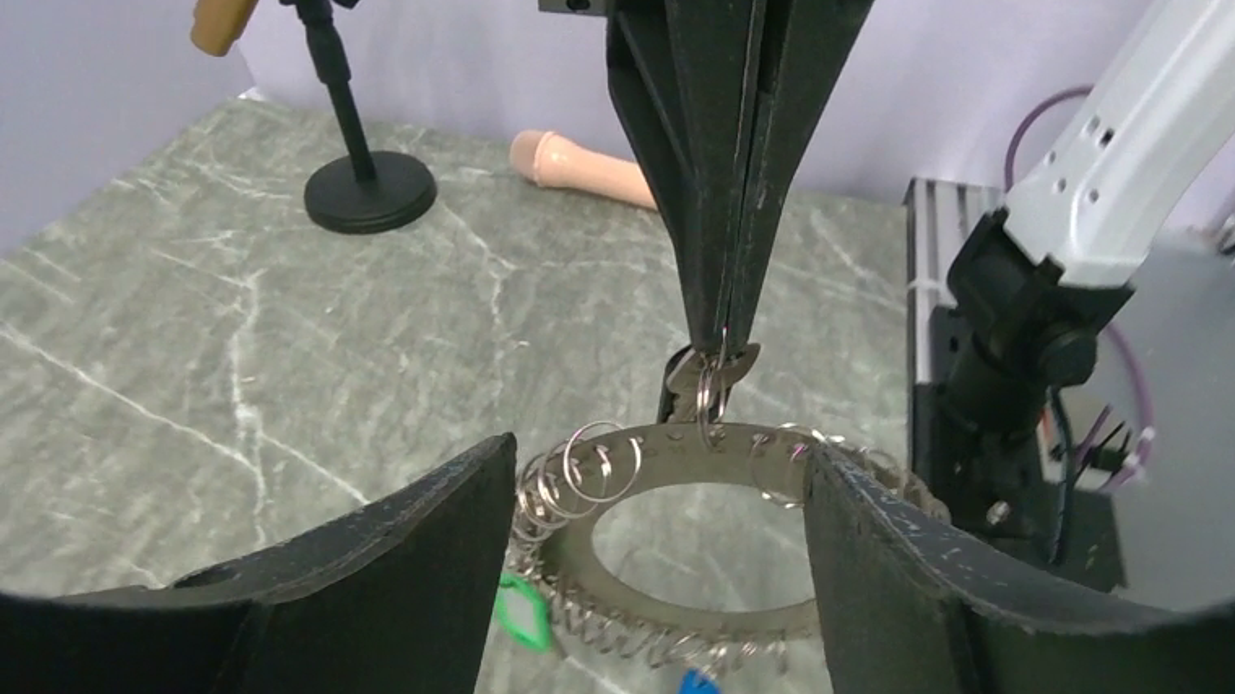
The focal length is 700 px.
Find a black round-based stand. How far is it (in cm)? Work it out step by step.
Position in the image: (376, 205)
Edges: (306, 202), (435, 183)
Apparent span = sqrt((435 - 306)^2 + (202 - 183)^2) = 130 px
Actual span ≈ 10.7 cm
Depth = focal length * actual span / apparent span = 700 * 10.7 / 130 = 57.6 cm
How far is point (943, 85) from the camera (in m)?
0.618
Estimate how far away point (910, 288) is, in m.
0.581
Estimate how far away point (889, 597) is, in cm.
8.7
